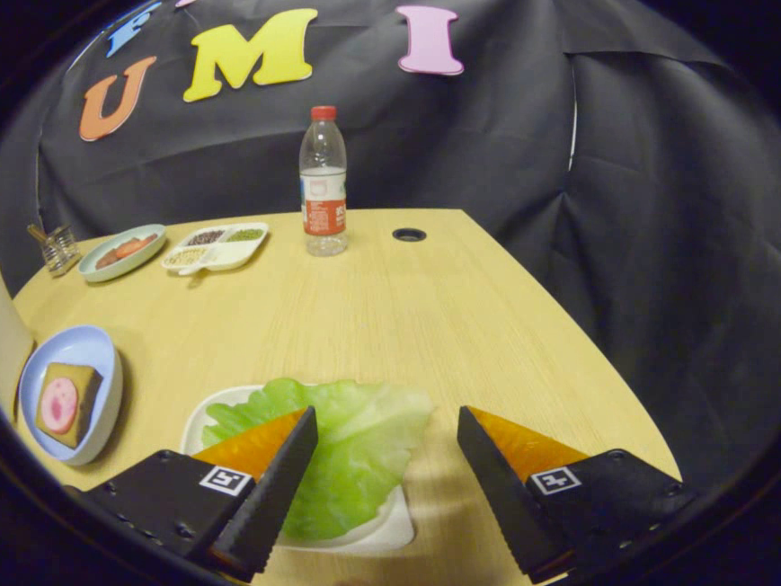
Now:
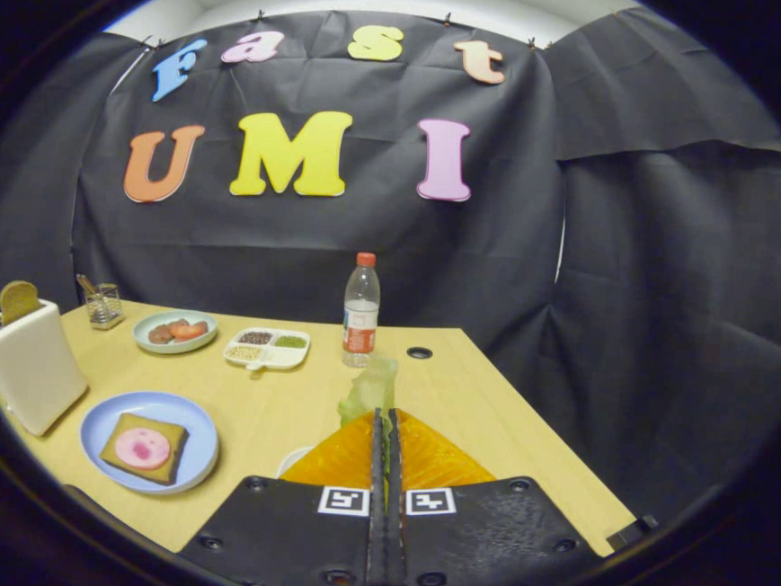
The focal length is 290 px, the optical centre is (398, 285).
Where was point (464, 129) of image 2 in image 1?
[451, 14]
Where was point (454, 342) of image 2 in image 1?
[453, 223]
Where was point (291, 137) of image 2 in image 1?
[248, 37]
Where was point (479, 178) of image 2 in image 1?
[473, 57]
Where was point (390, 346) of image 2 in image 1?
[371, 229]
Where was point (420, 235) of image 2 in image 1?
[404, 109]
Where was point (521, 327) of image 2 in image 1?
[533, 215]
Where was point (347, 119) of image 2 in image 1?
[311, 12]
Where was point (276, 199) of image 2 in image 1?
[234, 95]
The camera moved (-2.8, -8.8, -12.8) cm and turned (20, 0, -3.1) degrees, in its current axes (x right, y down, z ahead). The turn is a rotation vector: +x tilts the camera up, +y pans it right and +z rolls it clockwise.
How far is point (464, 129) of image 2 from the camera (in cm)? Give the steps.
Match in image 1: (451, 14)
Lens distortion: too large to triangulate
Depth by eye ≈ 77.7 cm
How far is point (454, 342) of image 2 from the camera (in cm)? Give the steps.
Match in image 1: (453, 223)
Lens distortion: too large to triangulate
Depth by eye ≈ 69.1 cm
